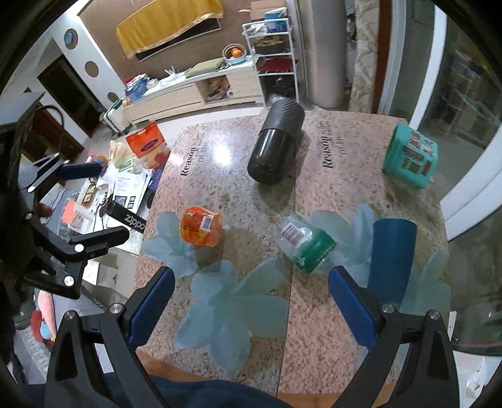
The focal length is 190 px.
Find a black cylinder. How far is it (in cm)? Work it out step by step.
Location: (276, 147)
Edges: (258, 134), (295, 148)
Apparent size = sqrt((295 - 258)^2 + (148 - 134)^2) = 40 px
Physical size: about 7.1 cm
Depth = focal length * physical size / apparent size = 190 * 7.1 / 40 = 33.7 cm
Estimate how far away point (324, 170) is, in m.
0.346
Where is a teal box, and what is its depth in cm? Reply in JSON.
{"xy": [411, 157], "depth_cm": 22.7}
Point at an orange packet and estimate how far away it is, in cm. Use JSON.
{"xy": [201, 224], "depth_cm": 29.2}
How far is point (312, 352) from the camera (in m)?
0.227
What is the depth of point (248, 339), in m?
0.257
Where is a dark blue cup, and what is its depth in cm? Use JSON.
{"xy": [392, 253], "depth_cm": 20.5}
